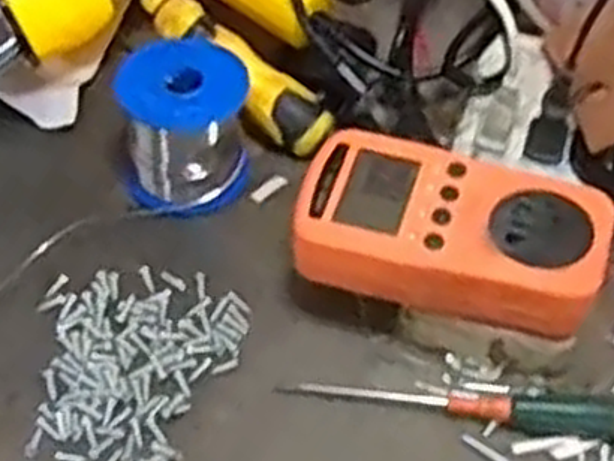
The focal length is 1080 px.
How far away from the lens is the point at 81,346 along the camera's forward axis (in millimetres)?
483

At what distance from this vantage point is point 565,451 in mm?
459

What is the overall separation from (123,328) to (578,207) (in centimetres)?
20.6

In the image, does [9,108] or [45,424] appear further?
[9,108]

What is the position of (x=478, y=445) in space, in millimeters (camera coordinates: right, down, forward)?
(73, 92, 462)

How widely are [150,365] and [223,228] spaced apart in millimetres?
88

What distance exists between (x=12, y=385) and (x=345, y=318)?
0.154 m

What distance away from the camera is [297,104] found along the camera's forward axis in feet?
1.820

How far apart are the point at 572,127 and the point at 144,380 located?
0.763 feet

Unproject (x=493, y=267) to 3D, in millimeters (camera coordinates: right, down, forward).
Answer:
(76, 15, 447)

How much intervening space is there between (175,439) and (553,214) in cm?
18.5

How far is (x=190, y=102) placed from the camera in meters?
0.508

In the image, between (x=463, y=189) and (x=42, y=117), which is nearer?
(x=463, y=189)

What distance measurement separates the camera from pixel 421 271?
0.450 meters

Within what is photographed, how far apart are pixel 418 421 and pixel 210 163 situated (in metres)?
0.163

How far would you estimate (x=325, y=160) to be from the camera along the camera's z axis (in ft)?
1.556

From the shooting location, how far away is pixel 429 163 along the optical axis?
1.558ft

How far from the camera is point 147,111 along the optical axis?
0.497 meters

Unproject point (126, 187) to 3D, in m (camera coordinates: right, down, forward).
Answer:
(-0.091, -0.021, 0.541)

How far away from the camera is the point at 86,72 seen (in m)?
0.602

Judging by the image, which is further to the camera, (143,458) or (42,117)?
(42,117)
